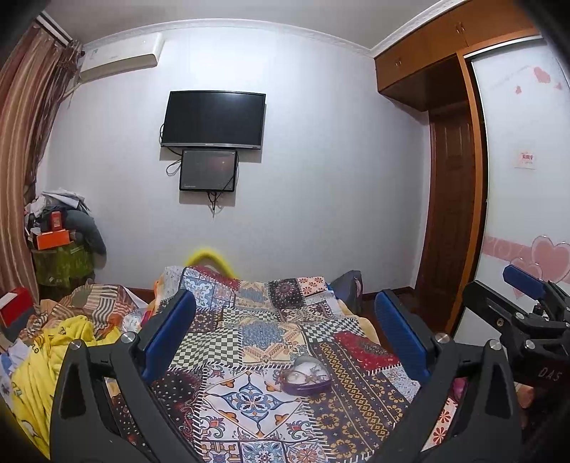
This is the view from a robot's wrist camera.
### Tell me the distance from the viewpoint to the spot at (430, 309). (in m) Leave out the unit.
1.74

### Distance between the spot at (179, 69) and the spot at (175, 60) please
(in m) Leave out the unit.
0.12

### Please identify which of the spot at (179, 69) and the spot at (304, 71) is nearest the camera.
spot at (179, 69)

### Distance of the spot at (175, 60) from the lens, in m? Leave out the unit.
1.21

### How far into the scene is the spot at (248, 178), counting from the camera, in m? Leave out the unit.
1.54

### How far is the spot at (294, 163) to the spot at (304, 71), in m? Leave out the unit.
0.84

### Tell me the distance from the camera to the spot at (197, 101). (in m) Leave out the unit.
1.28

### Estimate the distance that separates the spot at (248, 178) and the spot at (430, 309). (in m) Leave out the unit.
2.08

